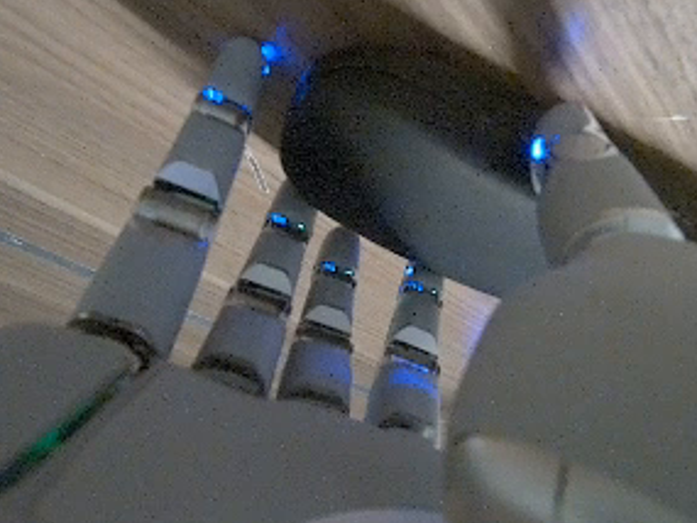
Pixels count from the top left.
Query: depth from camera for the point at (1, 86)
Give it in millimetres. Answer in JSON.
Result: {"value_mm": 156}
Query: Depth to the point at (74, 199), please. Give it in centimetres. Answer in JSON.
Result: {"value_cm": 19.9}
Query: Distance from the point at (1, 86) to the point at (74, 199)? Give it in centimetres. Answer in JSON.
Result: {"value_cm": 4.8}
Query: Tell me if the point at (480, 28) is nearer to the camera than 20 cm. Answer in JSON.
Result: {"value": true}
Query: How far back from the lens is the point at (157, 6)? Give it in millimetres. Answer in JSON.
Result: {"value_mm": 123}
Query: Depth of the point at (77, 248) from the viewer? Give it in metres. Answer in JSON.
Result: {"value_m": 0.232}
